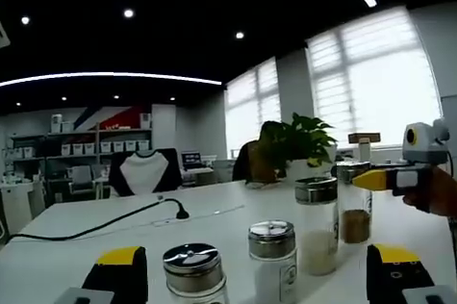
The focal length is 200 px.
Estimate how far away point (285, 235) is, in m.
0.171
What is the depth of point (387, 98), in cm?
197.6
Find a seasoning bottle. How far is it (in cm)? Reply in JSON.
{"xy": [192, 267], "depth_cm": 11.4}
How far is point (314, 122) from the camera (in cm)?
98.5
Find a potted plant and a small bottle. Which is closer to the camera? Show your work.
Potted plant: pixel (293, 147), depth: about 99.1 cm
Small bottle: pixel (353, 199), depth: about 26.2 cm
Comparison: 26.2 < 99.1
Answer: small bottle
